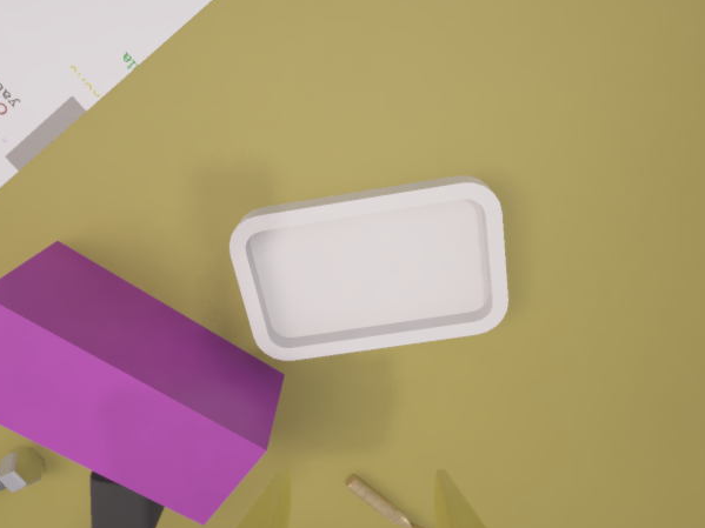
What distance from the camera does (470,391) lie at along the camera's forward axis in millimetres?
277

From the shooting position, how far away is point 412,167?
0.760ft

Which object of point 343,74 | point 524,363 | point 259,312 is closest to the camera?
point 343,74

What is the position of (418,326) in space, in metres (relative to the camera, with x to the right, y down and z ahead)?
(0.031, 0.029, 0.252)

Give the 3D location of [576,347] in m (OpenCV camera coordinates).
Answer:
(0.111, 0.042, 0.265)

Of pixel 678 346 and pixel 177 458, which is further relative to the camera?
pixel 678 346

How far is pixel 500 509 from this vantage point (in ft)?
1.012

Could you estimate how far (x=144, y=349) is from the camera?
0.227 m

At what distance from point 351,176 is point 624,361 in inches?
6.53

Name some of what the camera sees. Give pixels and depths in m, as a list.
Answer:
- block (124,382): 0.213 m
- tray (373,268): 0.247 m
- charger (121,510): 0.265 m

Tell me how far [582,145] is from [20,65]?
23.4cm

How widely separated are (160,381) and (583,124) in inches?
8.03

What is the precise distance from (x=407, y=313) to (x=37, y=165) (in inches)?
6.99

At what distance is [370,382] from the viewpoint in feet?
0.905

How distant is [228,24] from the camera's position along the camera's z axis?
0.211 metres

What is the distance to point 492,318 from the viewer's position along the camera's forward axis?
9.66 inches

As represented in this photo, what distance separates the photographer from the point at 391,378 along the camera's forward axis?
0.900ft
